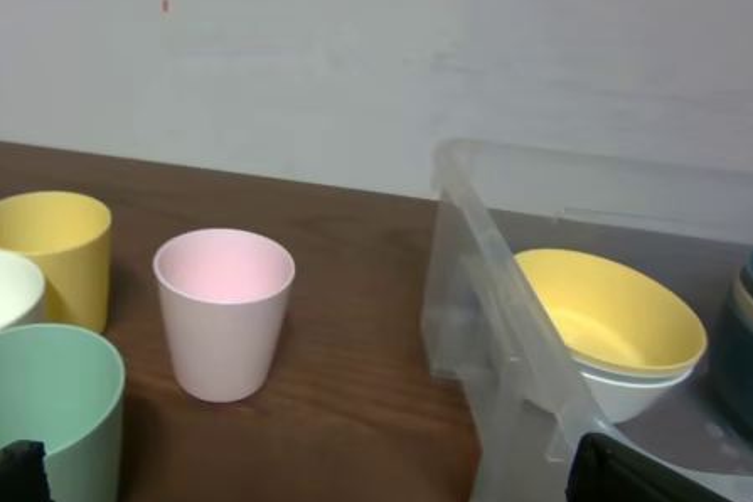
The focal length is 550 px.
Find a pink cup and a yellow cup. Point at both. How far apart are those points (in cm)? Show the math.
Pink cup: at (221, 268), depth ≈ 34.2 cm
Yellow cup: at (49, 226), depth ≈ 36.1 cm
Gap in the image plane ≈ 12.0 cm
Depth gap = 36.1 − 34.2 = 1.9 cm
Straight-line distance = √(gap in the image plane² + depth gap²) = √(12.0² + 1.9²) = 12.1 cm
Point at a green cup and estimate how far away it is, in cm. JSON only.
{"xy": [31, 386], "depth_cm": 25.6}
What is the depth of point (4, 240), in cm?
33.6
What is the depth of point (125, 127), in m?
0.621
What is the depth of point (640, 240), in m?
0.371
